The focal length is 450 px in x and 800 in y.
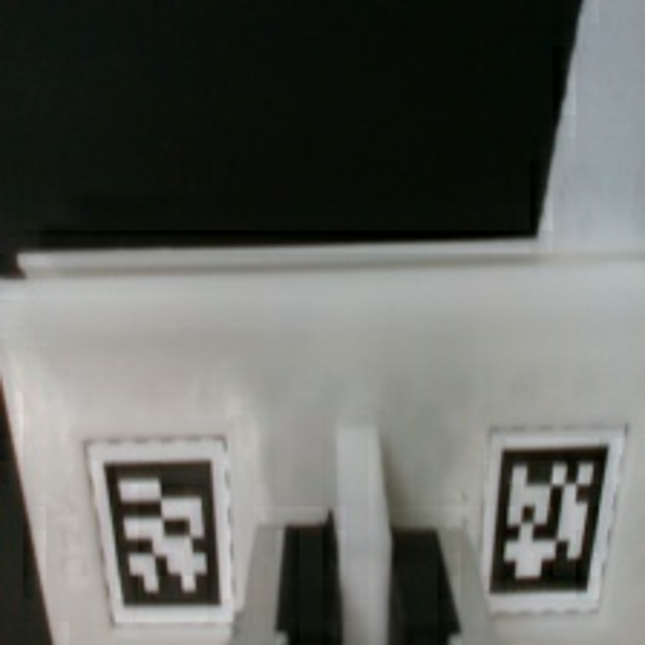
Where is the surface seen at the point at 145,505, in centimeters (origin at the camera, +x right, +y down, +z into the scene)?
(-4.4, 2.6, 11.1)

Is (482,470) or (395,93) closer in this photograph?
(395,93)

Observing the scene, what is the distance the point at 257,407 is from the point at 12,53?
0.062m

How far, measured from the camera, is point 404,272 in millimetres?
100

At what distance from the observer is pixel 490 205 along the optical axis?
0.311 ft

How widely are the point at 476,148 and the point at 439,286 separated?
18mm

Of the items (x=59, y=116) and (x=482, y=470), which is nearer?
(x=59, y=116)

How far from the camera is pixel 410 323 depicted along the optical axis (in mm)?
102

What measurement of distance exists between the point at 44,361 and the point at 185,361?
0.031 m

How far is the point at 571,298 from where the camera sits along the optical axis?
10.1 centimetres

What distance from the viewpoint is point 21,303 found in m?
0.100

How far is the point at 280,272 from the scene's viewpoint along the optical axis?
0.100 metres

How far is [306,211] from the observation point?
94 mm

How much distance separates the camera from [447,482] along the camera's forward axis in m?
0.111

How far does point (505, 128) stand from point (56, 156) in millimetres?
90

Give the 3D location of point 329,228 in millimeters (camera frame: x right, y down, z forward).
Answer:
(1, -10, 96)

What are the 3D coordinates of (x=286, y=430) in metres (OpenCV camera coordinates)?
(-0.010, 0.015, 0.107)

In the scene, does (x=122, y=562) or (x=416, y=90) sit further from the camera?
(x=122, y=562)

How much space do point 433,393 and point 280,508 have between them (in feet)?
0.131

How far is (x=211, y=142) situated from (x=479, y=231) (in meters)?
0.056

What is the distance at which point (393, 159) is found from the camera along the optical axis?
0.303ft
